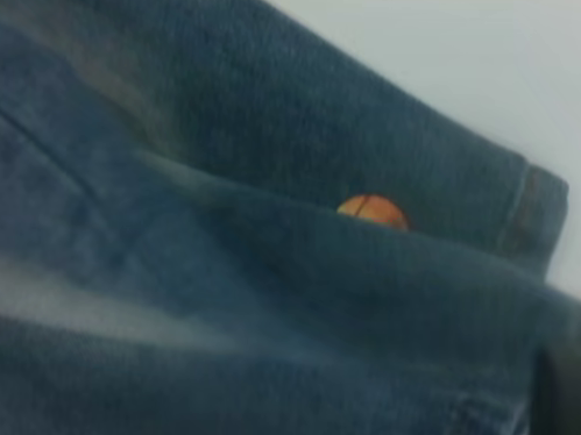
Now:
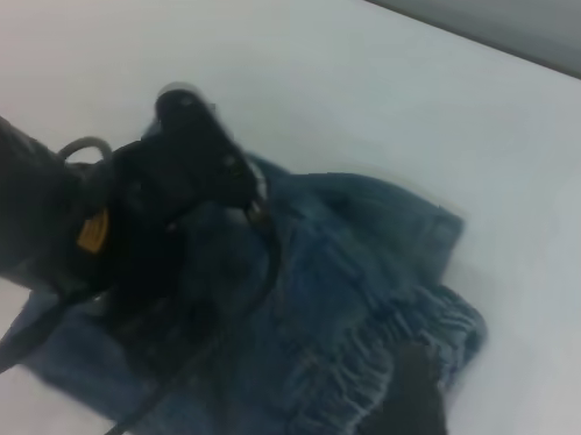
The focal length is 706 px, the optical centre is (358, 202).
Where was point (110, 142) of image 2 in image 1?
out of view
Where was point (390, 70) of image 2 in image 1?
out of view
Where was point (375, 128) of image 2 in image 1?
out of view
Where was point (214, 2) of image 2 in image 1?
out of view
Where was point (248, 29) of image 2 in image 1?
out of view
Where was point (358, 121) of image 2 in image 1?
out of view
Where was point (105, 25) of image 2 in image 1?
out of view
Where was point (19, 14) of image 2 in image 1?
out of view
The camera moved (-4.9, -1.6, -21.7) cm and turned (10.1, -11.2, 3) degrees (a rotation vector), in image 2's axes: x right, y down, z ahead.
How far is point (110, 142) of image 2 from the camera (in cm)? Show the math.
Match in image 1: out of view, so can't triangulate
Depth by eye ≈ 56.4 cm
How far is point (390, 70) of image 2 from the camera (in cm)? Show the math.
Match in image 1: out of view, so can't triangulate
Depth by eye ≈ 55.4 cm
